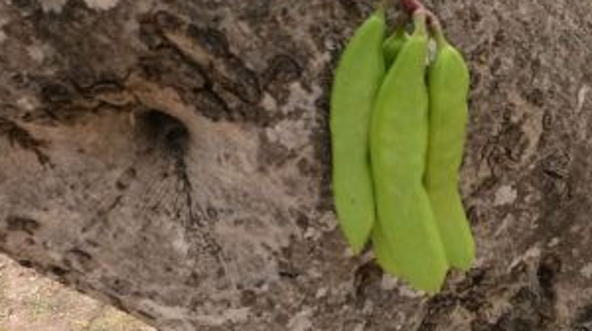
Q: what's the gap in depth from point (8, 176) to point (575, 58)
Use centimeters. Just the number.
A: 9.5
Q: Taking depth into account, what's the distance between point (8, 176) and the cluster of green pods at (401, 150) in centimeters? Just the number.
A: 18.5
Q: What is the Euclidean distance between point (482, 66) and point (575, 58) in centimeters? Just the number.
A: 8.1
Q: what is distance of the cluster of green pods at (401, 150) to the camera
Use centimeters. Just the number.
A: 55.1
Q: depth of point (393, 225)
Use centimeters. Just the number.
A: 57.1
Q: Report the depth value at point (482, 66). Use centimeters. Just the number.
A: 62.4
